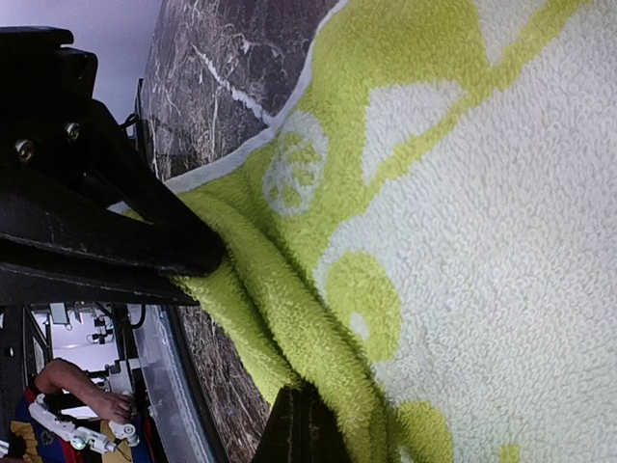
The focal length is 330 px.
<question>How much distance lies between pixel (x=315, y=200) and pixel (x=416, y=143), point to point? Use cm. No need to be exact. Number only.</question>
<answer>3</answer>
<question>From this vantage point, how far off is pixel (x=285, y=15)? Use cm. No need to be exact. Number only.</question>
<answer>11</answer>
<question>How far does pixel (x=282, y=440) lie from the point of view of this shot? Use cm. No need to be exact. Number only.</question>
<answer>6</answer>
<question>Depth to pixel (x=194, y=76), please. Use cm. No need to be exact. Number only.</question>
<answer>21</answer>
<question>If you stretched a string from pixel (x=282, y=440) straight to pixel (x=194, y=76), how long would it be? Use cm. No need to be exact. Number only.</question>
<answer>23</answer>
<question>the camera and pixel (x=305, y=205) more than 4 centimeters apart?</question>
<answer>Yes</answer>
